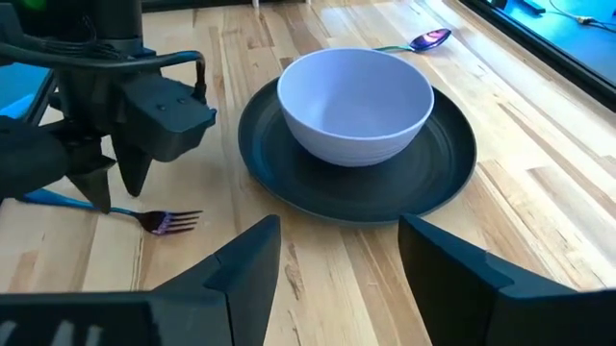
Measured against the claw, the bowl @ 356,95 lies right.
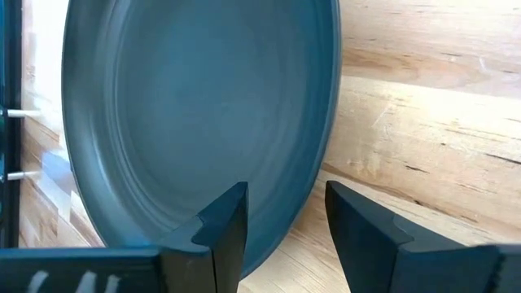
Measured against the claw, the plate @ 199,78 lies left.
